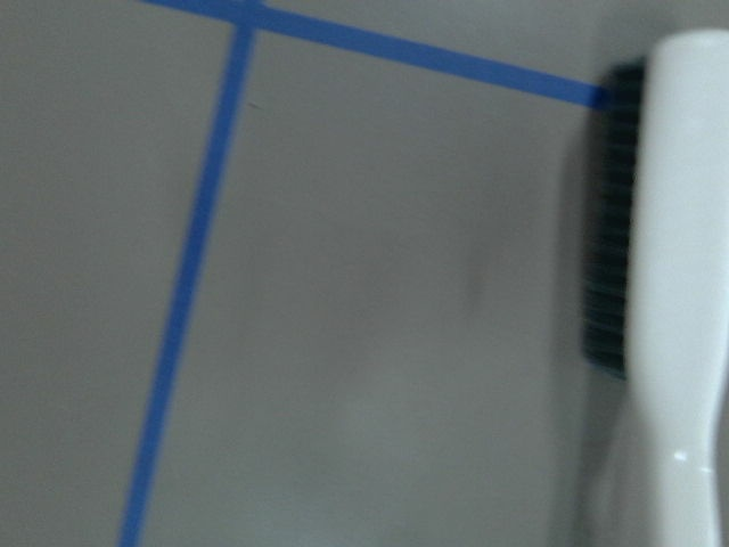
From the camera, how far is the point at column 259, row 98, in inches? Around 9.4 in.
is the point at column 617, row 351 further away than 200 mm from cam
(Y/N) Y.
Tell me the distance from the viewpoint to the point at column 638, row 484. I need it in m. Around 0.266 m.
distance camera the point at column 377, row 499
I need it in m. Around 0.263 m.
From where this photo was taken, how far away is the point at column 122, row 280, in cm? Around 24.5 cm.
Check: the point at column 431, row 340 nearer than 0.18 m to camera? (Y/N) N.
